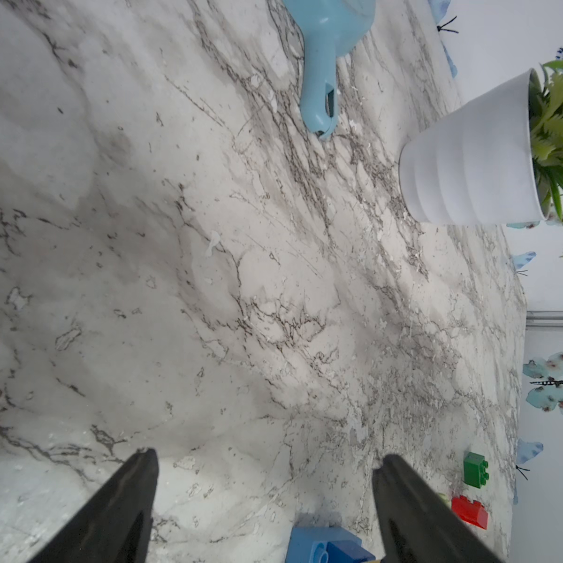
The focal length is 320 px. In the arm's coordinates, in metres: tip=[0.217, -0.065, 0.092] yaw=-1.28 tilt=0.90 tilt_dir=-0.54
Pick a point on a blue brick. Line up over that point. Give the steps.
Blue brick: at (322, 544)
Going straight down, the gripper lands at: (146, 407)
Gap right in the picture ≈ 0.112 m
Gap up in the picture ≈ -0.099 m
Picture right, in the arm's axes = (cos(yaw), sin(yaw)) = (cos(-1.28), sin(-1.28)) = (0.287, -0.958)
Picture up, in the arm's axes = (-sin(yaw), cos(yaw)) = (0.958, 0.287)
Move = gap right * picture right + gap up * picture up = 0.112 * (0.287, -0.958) + (-0.099) * (0.958, 0.287) = (-0.063, -0.136) m
New position = tip + move = (0.217, -0.065) + (-0.063, -0.136) = (0.154, -0.201) m
Length of the move = sqrt((-0.063)^2 + (-0.136)^2) = 0.150 m
Lined up before the move (within 0.02 m)? 0.150 >= 0.02, so no
